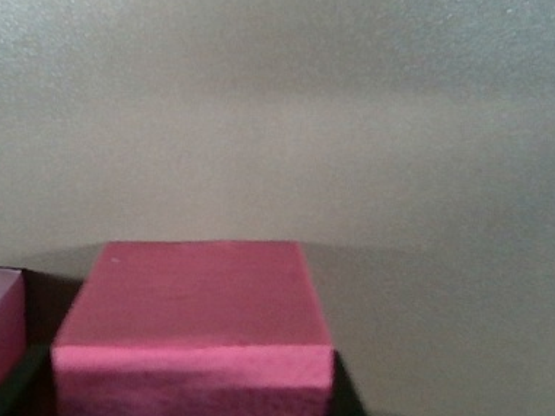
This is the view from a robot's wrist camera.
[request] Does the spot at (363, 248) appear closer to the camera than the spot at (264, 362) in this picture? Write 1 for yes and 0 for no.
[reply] 0
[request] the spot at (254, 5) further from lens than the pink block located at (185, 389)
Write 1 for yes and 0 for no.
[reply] 1
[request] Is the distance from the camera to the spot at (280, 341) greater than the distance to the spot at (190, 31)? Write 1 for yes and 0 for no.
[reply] 0
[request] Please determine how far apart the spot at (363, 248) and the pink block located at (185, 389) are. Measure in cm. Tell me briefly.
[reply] Roughly 8.0 cm in a straight line.
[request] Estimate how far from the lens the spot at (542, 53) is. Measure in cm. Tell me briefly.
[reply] About 16.7 cm from the camera.
